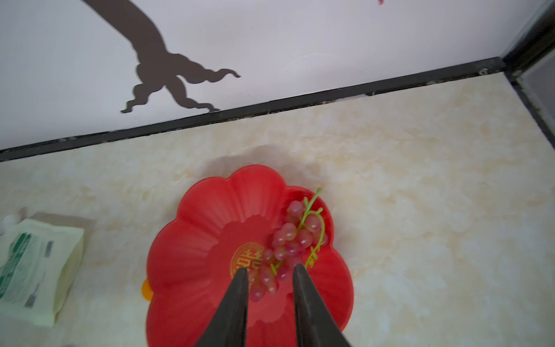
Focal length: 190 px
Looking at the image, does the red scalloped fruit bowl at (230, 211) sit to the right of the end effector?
No
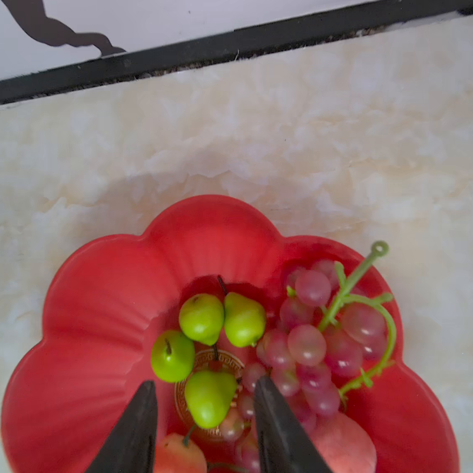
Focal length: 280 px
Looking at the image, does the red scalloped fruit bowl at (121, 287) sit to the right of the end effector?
No
